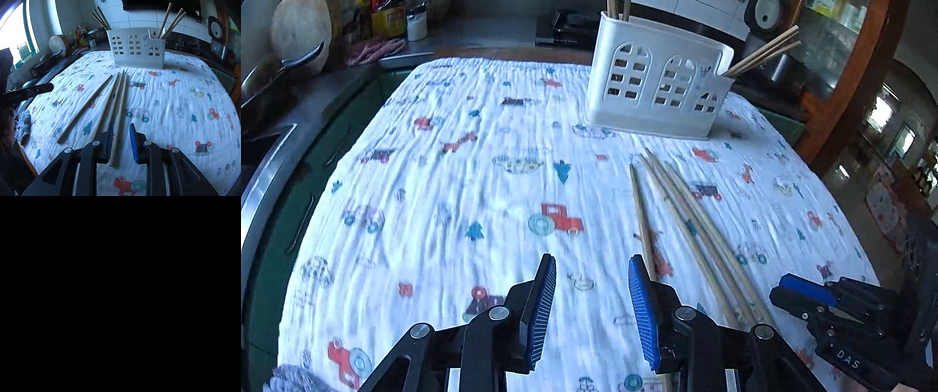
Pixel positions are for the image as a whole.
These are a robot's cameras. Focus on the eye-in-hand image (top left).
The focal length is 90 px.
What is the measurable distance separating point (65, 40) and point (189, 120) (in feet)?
3.450

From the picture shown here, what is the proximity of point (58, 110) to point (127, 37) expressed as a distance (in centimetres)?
30.1

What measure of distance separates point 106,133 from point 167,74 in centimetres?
26.2

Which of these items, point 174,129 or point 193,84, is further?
point 193,84

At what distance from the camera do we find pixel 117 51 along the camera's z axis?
0.299 metres

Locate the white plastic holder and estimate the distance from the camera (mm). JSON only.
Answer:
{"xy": [138, 49], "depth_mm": 263}

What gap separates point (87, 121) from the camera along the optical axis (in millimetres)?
181

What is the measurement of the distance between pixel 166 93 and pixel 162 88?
21 millimetres

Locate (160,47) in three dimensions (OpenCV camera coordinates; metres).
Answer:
(0.126, -0.171, 0.232)

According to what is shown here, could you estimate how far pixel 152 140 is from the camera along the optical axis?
0.136m

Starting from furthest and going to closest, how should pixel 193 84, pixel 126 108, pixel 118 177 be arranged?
pixel 193 84 → pixel 126 108 → pixel 118 177

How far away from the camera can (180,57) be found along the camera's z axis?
1.202ft

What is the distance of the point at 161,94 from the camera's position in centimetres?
20.0

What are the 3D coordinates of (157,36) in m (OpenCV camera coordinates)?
(0.132, -0.233, 0.243)

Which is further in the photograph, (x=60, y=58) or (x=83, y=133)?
(x=60, y=58)

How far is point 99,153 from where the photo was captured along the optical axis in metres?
0.069

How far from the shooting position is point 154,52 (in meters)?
0.253

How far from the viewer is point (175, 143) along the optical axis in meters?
0.123
